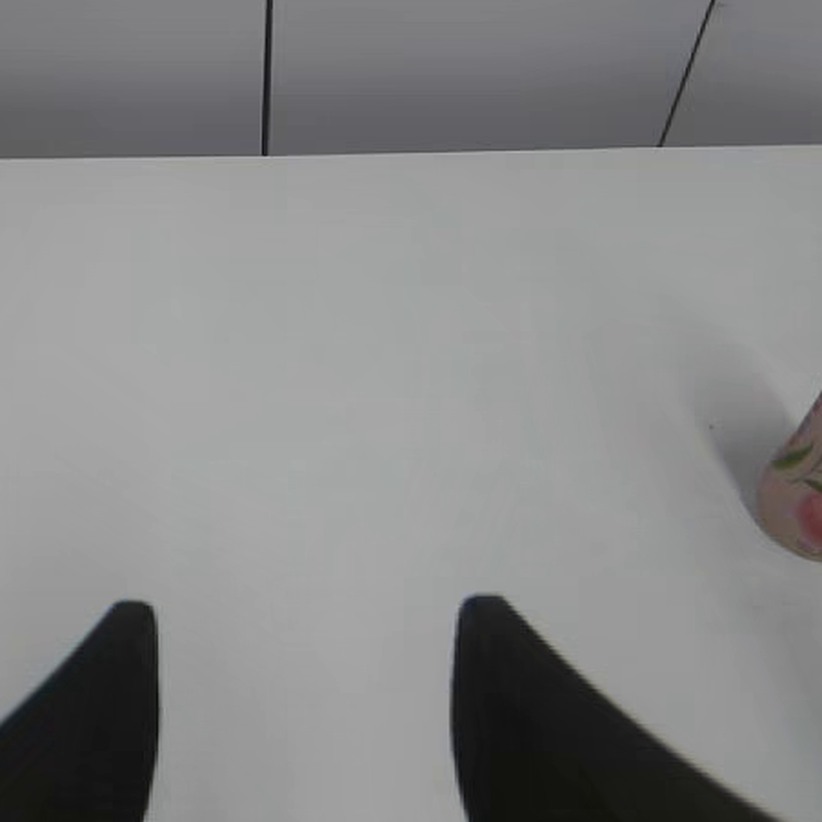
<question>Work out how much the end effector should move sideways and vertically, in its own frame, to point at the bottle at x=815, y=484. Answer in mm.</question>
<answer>It's 253 mm right and 120 mm down.</answer>
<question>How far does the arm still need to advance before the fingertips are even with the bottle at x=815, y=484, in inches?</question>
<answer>11.8 in more.</answer>
